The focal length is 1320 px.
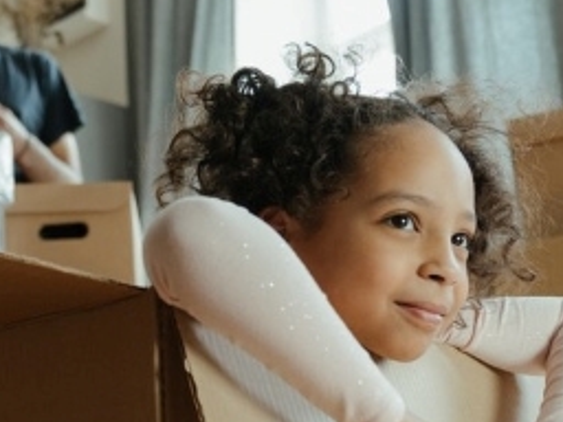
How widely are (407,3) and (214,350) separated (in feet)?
7.78

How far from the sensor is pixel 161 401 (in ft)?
2.06

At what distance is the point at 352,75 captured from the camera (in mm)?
1060

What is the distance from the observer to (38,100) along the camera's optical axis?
99.5 inches

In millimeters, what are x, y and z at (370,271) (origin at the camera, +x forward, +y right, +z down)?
(854, 54, 38)

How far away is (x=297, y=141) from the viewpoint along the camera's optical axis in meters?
0.95

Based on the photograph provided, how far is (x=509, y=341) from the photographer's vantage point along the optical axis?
37.6 inches

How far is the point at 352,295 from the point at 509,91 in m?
1.74

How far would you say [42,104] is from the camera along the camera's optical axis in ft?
8.33

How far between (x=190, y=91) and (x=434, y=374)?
0.35 metres

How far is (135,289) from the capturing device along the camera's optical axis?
0.64 metres

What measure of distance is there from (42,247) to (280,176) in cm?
98

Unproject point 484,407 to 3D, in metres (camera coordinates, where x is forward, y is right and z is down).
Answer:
(0.91, 0.13, 0.13)

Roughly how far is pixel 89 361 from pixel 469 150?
53 centimetres

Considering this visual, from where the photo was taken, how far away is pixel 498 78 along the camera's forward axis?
8.92 ft

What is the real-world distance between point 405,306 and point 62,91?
184 cm

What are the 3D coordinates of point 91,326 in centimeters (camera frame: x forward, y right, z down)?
(66, -10, 6)

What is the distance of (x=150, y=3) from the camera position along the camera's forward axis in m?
3.69
